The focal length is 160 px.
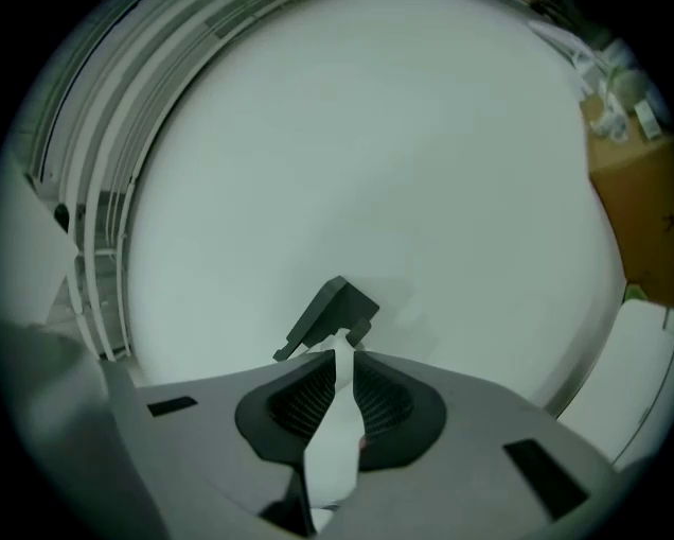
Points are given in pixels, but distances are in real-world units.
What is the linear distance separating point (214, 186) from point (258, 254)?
0.28 meters

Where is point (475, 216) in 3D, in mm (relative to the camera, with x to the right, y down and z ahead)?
(270, -103, 245)

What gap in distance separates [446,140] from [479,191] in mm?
127

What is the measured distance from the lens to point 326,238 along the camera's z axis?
0.31 m

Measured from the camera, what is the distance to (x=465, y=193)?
9.64 inches

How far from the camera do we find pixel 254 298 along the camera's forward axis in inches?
14.36

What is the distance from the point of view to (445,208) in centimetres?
25.7

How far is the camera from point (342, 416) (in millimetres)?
344

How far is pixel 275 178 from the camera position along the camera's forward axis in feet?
1.07

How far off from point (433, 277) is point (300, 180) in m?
0.34

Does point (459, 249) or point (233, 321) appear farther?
point (233, 321)

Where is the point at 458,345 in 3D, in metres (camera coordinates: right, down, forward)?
(0.255, 0.159, 0.270)

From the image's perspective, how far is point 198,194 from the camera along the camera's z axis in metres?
0.40

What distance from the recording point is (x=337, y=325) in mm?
303

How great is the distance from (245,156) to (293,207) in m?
0.23

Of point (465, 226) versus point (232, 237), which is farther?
point (232, 237)

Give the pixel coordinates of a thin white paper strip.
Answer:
(327, 449)
